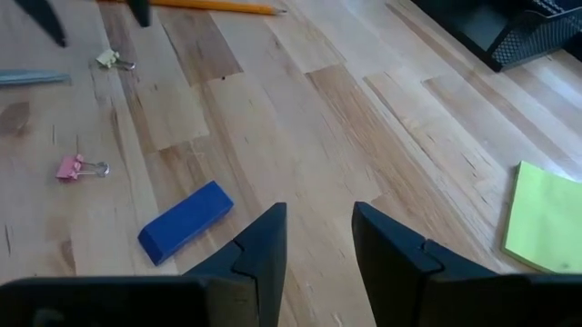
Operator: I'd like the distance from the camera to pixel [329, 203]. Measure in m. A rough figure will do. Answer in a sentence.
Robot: From the viewpoint of this photo, pixel [329, 203] is 0.18 m away.
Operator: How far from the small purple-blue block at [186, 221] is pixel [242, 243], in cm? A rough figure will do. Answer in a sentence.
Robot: Between pixel [242, 243] and the small purple-blue block at [186, 221], the distance is 10 cm.
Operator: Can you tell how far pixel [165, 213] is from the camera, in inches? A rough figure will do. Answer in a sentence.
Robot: Pixel [165, 213] sits 6 in from the camera.
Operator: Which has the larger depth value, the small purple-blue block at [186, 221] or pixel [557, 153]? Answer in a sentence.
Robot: Comparing pixel [557, 153] and the small purple-blue block at [186, 221], the more distant object is pixel [557, 153].
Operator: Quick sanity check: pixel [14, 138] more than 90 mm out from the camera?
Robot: Yes.
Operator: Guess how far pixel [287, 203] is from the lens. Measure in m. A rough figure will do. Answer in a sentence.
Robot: The distance from the camera to pixel [287, 203] is 0.18 m.
